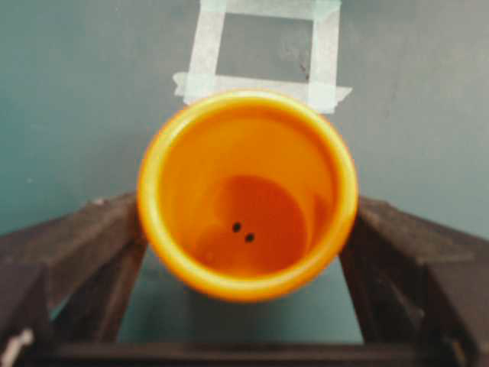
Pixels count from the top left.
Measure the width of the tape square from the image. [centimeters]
Around 3.8 cm across.
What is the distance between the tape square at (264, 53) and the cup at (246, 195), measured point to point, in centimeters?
Somewhere around 7.6 cm.
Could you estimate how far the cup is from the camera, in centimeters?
I'd say 15.9 cm.
